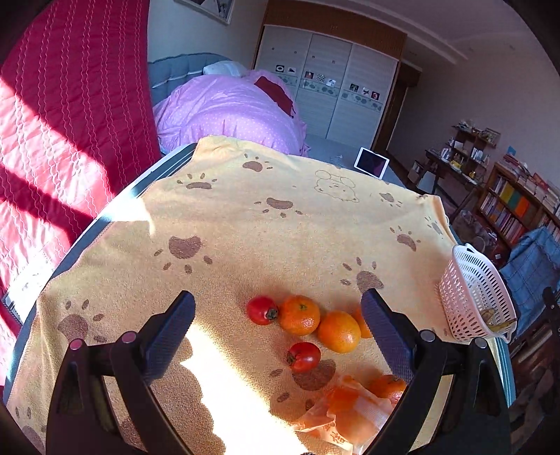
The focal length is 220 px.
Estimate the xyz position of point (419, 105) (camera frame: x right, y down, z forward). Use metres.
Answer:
(3.061, -2.722, 3.334)

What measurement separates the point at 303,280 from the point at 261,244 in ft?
0.23

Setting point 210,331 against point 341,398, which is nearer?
point 341,398

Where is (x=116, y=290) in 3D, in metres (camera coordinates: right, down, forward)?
(-0.173, 0.063, 0.177)

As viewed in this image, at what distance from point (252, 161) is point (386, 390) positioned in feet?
1.48

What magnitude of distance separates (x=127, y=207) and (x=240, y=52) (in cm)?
324.8

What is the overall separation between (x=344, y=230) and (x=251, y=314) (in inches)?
8.06

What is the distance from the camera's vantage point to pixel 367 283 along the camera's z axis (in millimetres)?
263

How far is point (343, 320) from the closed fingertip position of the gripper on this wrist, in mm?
92

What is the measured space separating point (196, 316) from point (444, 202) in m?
3.00

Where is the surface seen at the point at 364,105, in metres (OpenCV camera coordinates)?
(1.469, -2.145, 3.010)

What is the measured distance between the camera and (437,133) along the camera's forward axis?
2.69 metres

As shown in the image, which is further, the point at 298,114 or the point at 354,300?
the point at 298,114

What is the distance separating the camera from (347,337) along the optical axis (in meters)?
0.17

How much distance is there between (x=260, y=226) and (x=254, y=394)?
210 millimetres

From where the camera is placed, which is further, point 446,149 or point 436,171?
point 436,171

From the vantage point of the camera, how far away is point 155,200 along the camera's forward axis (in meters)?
0.29

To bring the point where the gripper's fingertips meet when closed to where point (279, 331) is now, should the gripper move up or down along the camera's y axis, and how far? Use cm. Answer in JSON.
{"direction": "down", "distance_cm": 6.4}

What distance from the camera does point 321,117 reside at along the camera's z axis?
330.2 centimetres

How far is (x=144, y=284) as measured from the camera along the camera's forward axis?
0.19 meters

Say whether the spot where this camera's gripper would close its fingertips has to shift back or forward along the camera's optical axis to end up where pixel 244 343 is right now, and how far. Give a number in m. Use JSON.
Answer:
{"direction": "forward", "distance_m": 0.048}

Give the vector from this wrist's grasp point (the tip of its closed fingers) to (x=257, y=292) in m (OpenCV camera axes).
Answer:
(-0.021, 0.030, 0.093)

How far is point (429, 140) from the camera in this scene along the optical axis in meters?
2.92

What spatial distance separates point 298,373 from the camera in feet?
0.54

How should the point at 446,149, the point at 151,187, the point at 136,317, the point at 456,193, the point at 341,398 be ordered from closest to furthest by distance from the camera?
the point at 341,398, the point at 136,317, the point at 151,187, the point at 446,149, the point at 456,193

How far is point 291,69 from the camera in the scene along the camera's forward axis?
9.442 feet

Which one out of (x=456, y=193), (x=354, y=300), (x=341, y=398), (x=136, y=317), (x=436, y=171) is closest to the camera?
(x=341, y=398)
